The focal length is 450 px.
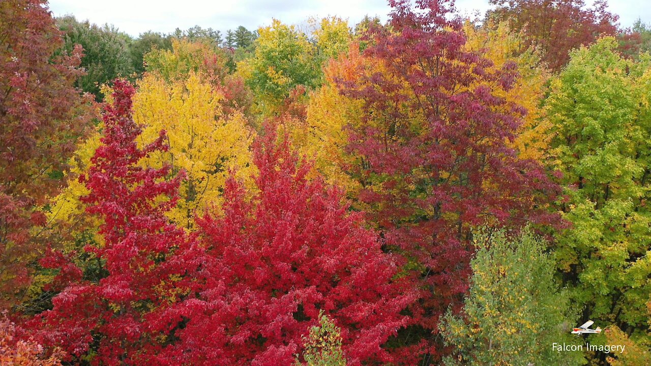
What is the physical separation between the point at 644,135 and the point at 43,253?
2575 centimetres

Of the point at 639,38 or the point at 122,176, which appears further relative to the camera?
the point at 639,38

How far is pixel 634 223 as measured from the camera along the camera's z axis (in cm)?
2000

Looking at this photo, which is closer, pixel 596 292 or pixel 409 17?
pixel 409 17

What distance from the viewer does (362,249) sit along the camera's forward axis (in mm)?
13516

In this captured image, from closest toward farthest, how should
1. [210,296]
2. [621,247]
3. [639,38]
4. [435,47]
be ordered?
[210,296], [435,47], [621,247], [639,38]

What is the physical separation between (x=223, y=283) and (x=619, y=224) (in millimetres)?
18837

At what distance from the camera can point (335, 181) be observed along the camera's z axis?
63.8 ft

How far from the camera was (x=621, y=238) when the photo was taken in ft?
66.6

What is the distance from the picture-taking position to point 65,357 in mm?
11133

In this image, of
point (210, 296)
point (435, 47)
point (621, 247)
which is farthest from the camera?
point (621, 247)

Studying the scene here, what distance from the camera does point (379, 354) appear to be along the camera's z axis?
41.8 feet

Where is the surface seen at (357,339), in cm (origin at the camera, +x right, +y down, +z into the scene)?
(86, 425, 1213)

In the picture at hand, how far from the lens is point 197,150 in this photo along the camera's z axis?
18172 mm

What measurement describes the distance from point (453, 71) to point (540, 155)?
23.3 ft

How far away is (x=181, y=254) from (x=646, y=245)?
817 inches

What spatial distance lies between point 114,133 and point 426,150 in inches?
415

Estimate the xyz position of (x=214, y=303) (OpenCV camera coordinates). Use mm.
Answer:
(-2715, 2938, 10898)

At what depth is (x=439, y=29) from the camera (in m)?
16.5

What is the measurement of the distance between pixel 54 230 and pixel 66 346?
553 centimetres

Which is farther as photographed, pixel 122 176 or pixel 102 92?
pixel 102 92

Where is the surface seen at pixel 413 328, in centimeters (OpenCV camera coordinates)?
(400, 664, 2033)

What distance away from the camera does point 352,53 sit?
23.4 m
